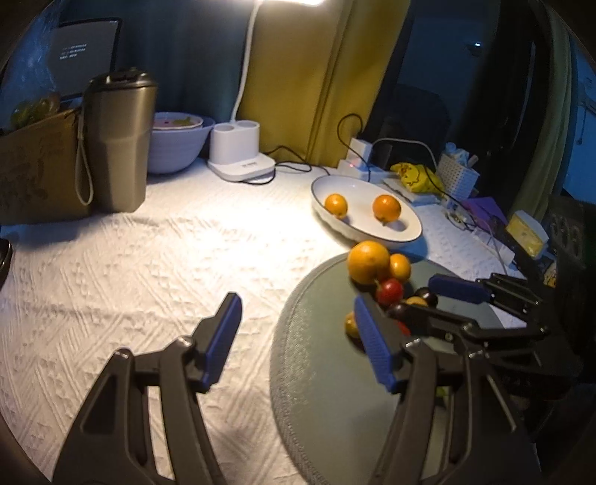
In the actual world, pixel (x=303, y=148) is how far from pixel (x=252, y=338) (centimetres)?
40.3 centimetres
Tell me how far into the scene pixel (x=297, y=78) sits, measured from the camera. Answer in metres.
0.325 metres
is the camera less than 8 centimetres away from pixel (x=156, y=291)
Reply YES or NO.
NO
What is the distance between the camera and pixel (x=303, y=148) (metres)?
0.454 metres
